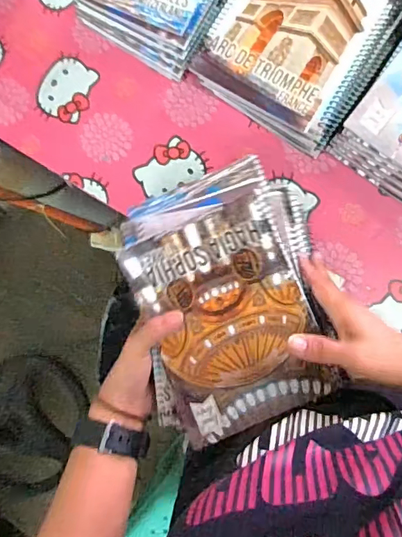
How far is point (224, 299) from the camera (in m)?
0.408
